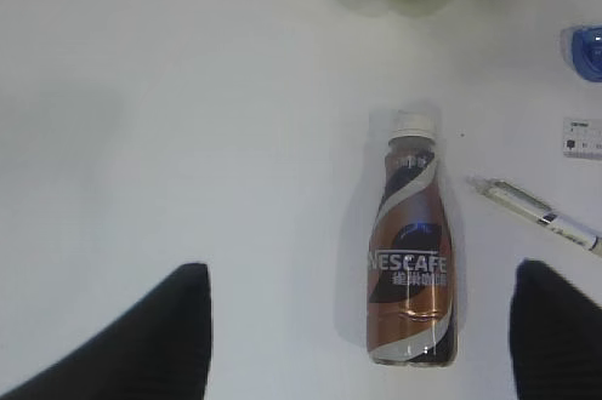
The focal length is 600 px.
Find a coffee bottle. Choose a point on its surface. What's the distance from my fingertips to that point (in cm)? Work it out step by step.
Where the fingertips would meet: pixel (361, 304), depth ≈ 12.0 cm
Coffee bottle: pixel (410, 258), depth ≈ 37.2 cm
Forward = object depth - fingertip depth = 37.2 - 12.0 = 25.2 cm
Right of the fingertips ≈ 3.5 cm
Down from the fingertips ≈ 3.8 cm
Total distance = √(forward² + right² + down²) = √(25.2² + 3.5² + 3.8²) = 25.7 cm
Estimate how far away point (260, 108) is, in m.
0.445
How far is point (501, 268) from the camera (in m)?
0.428
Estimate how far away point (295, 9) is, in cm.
45.9
